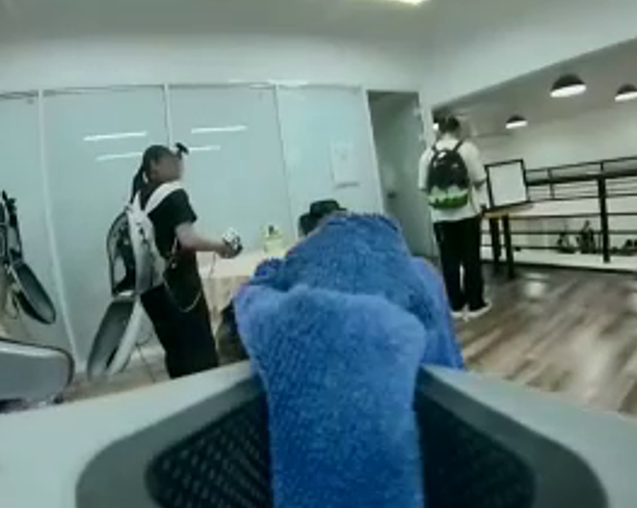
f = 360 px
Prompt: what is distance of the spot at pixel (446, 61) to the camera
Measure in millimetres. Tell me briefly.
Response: The camera is separated from the spot at pixel (446, 61) by 3658 millimetres.

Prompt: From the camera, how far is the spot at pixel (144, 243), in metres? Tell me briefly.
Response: Seen from the camera, the spot at pixel (144, 243) lies at a depth of 1.671 metres.

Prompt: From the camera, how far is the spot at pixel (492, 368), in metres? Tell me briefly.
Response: Looking through the camera, the spot at pixel (492, 368) is about 1.969 metres away.

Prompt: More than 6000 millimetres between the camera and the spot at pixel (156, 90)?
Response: No

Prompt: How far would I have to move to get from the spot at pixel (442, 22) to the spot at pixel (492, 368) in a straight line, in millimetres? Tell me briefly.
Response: The spot at pixel (442, 22) and the spot at pixel (492, 368) are 3720 millimetres apart.

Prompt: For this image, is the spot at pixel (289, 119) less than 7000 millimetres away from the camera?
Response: Yes

